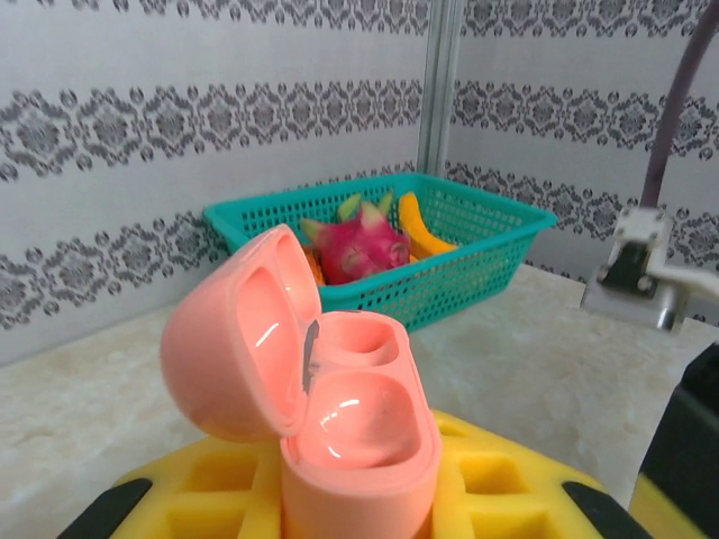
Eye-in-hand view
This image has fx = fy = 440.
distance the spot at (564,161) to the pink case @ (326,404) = 68.6cm
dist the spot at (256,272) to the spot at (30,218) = 42.7cm
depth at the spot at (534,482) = 6.2cm
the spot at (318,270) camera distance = 50.0cm
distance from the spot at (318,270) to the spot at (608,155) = 43.6cm
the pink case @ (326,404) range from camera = 6.9cm
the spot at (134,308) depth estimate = 49.1cm
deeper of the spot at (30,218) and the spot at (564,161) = the spot at (564,161)
